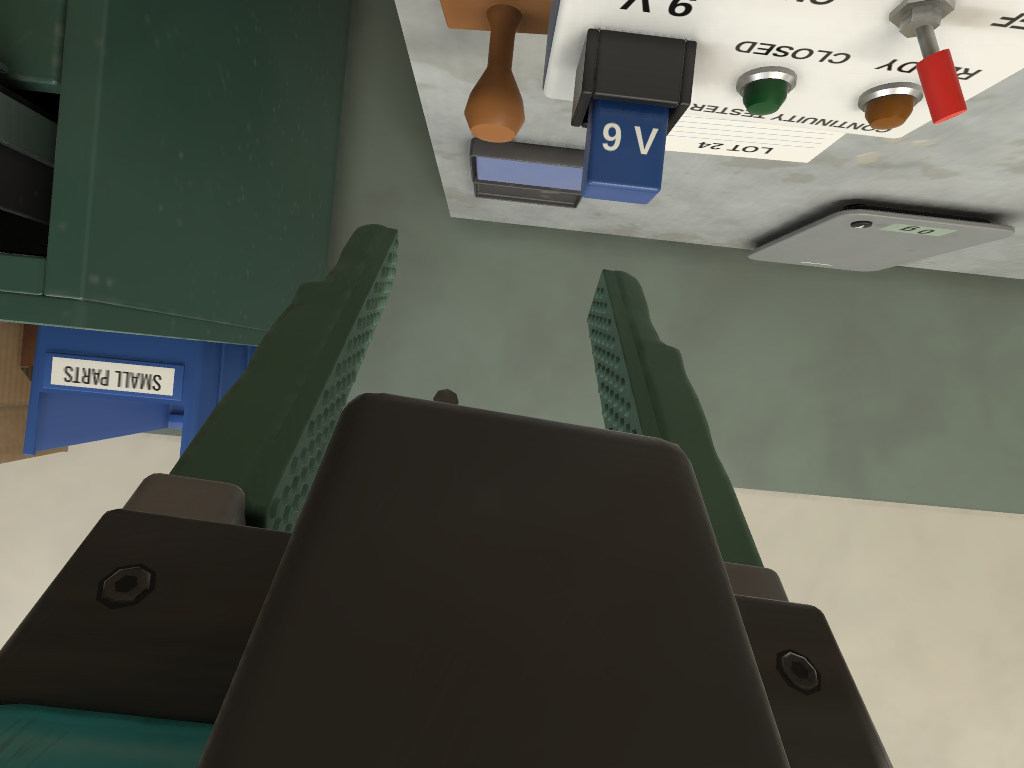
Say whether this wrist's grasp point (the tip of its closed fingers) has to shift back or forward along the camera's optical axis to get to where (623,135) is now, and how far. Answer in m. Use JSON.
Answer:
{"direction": "forward", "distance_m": 0.038}

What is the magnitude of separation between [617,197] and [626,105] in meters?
0.03

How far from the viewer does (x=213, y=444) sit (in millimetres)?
84

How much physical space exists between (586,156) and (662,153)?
2.7cm

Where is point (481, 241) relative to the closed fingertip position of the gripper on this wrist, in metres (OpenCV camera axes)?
(-0.037, -0.162, 0.626)

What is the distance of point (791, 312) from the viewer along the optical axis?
0.81m

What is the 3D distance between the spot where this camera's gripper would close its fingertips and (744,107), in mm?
151

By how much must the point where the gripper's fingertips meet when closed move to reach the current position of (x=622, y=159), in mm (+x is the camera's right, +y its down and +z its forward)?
(43, -47, 38)

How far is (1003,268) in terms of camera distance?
737 millimetres

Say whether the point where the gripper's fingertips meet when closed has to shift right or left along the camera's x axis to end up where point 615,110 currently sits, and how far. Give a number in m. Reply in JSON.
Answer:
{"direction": "right", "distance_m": 0.040}

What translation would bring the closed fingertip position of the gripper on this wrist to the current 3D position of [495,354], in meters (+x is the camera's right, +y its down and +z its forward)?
(-0.018, -0.010, 0.631)

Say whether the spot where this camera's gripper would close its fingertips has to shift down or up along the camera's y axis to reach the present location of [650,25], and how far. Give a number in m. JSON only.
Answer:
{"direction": "up", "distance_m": 0.087}

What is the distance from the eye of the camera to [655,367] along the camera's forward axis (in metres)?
0.12

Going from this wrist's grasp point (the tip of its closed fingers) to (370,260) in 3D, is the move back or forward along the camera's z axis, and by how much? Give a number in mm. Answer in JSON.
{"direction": "back", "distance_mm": 26}

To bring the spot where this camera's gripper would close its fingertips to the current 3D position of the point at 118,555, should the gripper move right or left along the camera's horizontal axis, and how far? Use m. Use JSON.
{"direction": "left", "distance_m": 0.034}

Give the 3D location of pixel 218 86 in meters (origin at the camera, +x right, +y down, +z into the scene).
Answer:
(-0.226, -0.229, 0.451)

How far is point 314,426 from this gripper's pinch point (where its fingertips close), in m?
0.09

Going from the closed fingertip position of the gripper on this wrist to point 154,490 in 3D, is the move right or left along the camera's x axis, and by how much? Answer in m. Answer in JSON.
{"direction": "left", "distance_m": 0.040}

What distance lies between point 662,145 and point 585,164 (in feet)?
0.09

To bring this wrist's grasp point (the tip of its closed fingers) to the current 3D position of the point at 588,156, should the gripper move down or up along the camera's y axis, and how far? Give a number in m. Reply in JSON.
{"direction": "up", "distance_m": 0.049}
